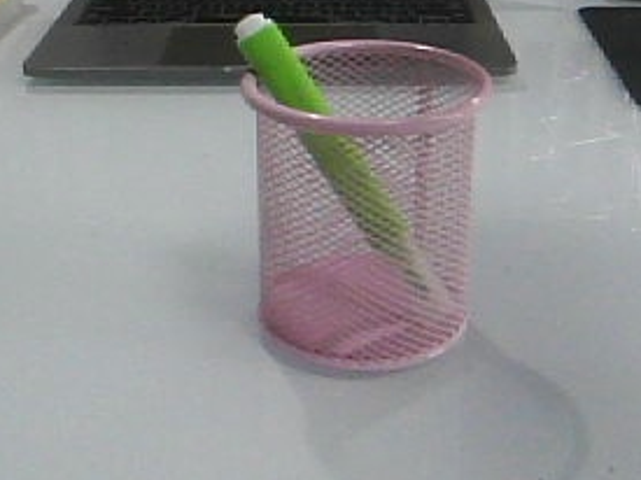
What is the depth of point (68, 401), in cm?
40.1
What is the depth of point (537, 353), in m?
0.423
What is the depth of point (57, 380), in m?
0.412
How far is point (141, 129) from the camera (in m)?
0.629
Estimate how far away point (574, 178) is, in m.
0.566
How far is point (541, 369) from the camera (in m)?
0.417
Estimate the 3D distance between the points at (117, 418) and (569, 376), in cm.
16.1
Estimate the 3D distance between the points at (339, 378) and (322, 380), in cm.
0.6
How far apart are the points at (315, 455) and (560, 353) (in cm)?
10.7
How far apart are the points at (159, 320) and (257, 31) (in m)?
0.121
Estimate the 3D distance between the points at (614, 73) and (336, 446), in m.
0.396
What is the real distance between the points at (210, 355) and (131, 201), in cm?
14.1
